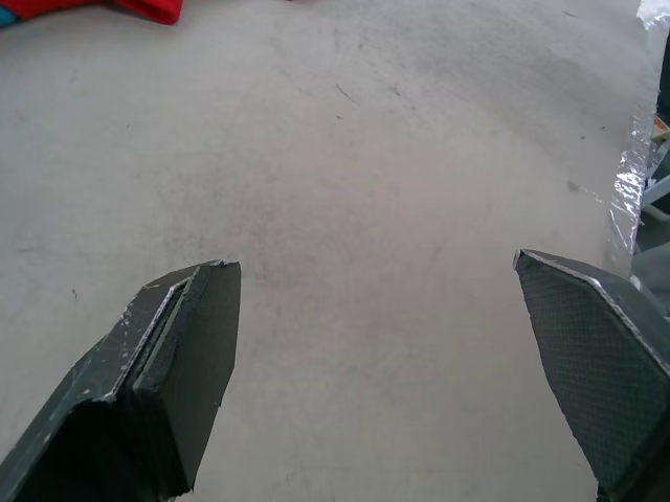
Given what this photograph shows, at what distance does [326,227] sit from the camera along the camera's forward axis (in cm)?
18.4

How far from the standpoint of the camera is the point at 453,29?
319 mm

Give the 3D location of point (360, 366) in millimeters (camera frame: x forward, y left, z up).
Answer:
(153, -9, -44)

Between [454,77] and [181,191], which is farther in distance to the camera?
[454,77]

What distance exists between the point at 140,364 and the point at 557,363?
78mm

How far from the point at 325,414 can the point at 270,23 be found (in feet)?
0.76

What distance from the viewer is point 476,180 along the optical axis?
0.760ft

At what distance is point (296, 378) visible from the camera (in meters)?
0.14

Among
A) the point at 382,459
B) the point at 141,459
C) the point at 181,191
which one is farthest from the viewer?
the point at 181,191

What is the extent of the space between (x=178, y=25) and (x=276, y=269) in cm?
15.9

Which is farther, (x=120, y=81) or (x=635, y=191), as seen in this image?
(x=635, y=191)

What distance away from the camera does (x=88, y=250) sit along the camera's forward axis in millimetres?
148

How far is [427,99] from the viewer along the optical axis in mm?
260

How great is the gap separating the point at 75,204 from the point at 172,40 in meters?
0.12

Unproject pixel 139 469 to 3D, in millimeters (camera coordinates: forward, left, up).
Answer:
(61, 29, -33)

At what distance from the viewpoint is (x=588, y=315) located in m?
0.07

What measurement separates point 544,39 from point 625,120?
0.10 m

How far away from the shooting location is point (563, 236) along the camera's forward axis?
22.9 centimetres

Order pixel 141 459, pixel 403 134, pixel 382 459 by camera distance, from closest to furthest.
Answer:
pixel 141 459 → pixel 382 459 → pixel 403 134

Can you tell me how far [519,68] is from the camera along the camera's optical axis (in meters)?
0.32

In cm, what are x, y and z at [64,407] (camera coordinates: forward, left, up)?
(5.5, 3.6, -2.1)

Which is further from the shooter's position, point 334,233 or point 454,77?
point 454,77

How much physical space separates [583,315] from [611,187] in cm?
24.4
